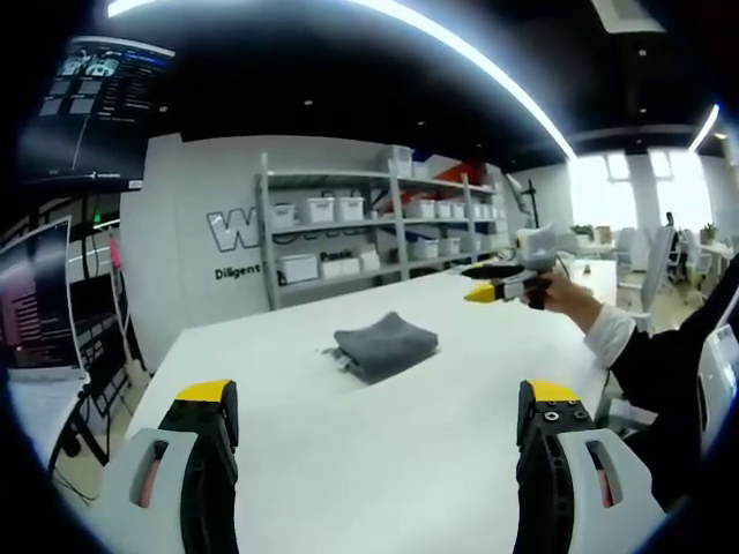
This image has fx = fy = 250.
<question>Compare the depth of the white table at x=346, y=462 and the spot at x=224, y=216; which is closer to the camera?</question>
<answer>The white table at x=346, y=462</answer>
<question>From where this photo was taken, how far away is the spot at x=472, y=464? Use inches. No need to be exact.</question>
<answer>About 8 inches</answer>
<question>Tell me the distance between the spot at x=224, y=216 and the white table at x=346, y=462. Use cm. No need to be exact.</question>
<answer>About 278 centimeters</answer>
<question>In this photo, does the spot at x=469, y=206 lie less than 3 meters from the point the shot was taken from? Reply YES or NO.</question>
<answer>NO</answer>
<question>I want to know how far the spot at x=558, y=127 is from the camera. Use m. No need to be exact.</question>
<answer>About 2.76 meters</answer>
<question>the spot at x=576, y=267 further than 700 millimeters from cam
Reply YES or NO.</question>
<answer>YES</answer>
